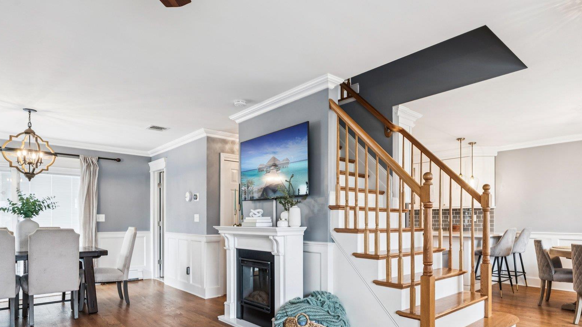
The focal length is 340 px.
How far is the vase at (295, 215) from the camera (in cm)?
329.2
